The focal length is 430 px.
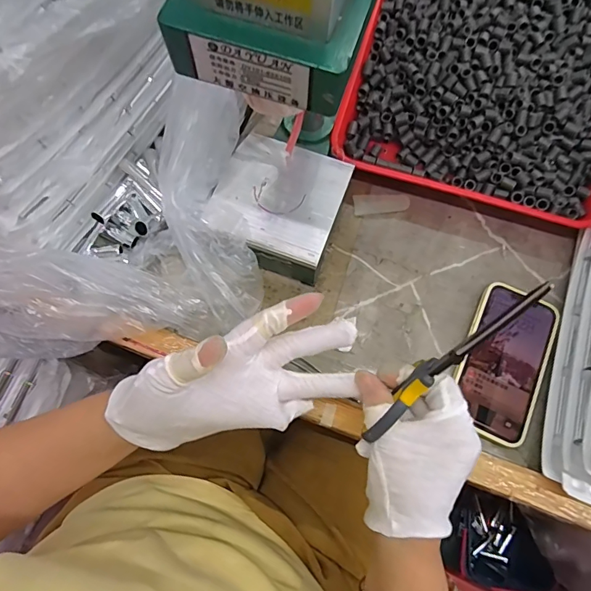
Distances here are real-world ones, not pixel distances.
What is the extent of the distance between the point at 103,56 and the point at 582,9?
496mm

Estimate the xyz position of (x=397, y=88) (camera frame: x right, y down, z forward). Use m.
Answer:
(0.111, -0.226, 0.474)

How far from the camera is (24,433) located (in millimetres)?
315

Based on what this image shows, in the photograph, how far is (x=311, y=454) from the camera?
1.595 feet

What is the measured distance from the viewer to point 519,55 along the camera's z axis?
46.1cm

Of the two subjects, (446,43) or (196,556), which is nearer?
(196,556)

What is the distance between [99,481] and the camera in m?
0.454

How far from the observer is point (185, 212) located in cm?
39.1

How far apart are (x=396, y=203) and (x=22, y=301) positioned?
371mm

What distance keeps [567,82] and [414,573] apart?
48.5cm

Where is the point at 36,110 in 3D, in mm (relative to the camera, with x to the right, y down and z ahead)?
(-198, -141, 332)

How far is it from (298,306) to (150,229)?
0.217 m

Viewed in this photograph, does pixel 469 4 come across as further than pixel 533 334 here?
Yes

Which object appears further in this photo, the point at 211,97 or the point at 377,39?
the point at 377,39

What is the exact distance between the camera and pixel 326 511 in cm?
43.9

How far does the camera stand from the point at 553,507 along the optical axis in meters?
0.373

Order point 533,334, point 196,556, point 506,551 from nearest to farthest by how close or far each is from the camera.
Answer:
point 196,556, point 533,334, point 506,551

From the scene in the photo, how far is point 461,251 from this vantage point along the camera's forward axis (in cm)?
47.1

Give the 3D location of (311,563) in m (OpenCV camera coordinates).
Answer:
(0.015, 0.252, 0.408)

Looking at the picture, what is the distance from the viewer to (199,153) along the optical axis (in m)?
0.390

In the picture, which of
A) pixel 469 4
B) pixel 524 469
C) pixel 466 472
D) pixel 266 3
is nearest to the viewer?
pixel 266 3

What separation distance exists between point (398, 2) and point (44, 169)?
1.344 ft

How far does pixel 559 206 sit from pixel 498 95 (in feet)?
0.435
